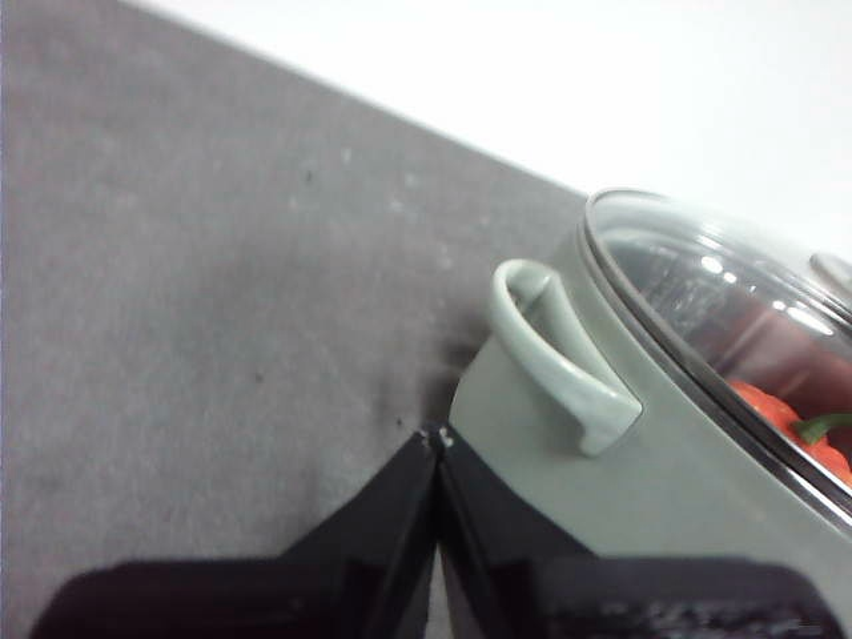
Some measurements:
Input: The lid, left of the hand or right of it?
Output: I'm going with right.
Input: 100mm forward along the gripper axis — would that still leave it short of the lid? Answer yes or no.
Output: yes
